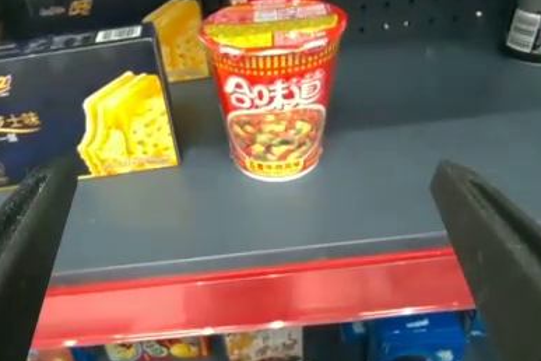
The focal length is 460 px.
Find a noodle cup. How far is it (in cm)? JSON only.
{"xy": [269, 38], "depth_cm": 26.7}
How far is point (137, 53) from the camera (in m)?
0.296
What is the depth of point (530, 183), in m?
0.303
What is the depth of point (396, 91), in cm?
41.4
